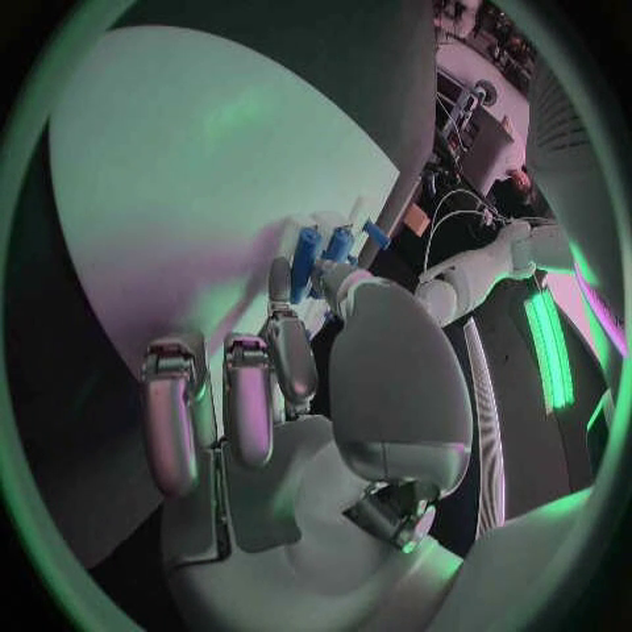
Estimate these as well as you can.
Which is farther away in this picture, the spot at pixel (398, 161) or the spot at pixel (419, 225)? -> the spot at pixel (419, 225)
Relative to the camera, is the spot at pixel (171, 217) nearer than the spot at pixel (216, 285)? Reply YES or NO. -> YES
What distance is the spot at pixel (300, 211) from the camera at? -> about 118 millimetres
Distance from the spot at pixel (335, 208) to the spot at pixel (300, 211)? -> about 52 millimetres
